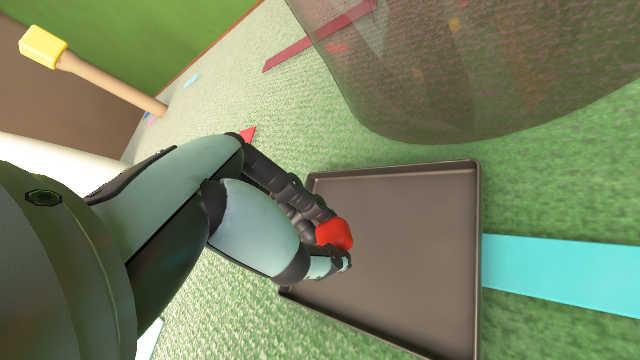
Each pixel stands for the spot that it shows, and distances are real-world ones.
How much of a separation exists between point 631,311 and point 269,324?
0.377 metres

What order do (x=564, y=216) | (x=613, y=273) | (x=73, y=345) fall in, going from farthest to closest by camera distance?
1. (x=564, y=216)
2. (x=613, y=273)
3. (x=73, y=345)

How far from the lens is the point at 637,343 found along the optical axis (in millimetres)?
163

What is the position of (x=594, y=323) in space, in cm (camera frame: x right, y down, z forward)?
(20.2, 10.5, 17.7)

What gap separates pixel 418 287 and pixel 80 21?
3.150 metres

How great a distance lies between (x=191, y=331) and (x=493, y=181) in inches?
22.97

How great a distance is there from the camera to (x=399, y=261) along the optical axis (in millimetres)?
271

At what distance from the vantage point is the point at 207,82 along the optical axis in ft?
3.864

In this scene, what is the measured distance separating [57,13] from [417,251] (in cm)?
325.0

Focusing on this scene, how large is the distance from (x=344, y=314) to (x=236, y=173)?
0.259 m

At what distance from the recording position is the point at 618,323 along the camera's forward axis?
0.170m

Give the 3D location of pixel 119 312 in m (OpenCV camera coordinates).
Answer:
(-0.034, 0.023, 0.041)

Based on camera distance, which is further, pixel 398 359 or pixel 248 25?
pixel 248 25

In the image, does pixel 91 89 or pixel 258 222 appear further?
pixel 91 89

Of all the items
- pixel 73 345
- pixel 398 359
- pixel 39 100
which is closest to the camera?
pixel 73 345

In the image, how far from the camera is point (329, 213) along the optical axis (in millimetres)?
148

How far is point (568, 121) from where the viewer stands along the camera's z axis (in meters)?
0.232

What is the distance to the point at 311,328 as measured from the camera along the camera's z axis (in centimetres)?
32.0

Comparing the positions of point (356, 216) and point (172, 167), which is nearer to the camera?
point (172, 167)

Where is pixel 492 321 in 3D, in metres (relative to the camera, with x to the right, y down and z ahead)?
(0.152, 0.124, 0.212)

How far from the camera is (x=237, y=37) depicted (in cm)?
114.4

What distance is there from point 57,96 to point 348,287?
3515mm

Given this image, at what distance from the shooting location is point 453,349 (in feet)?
0.700
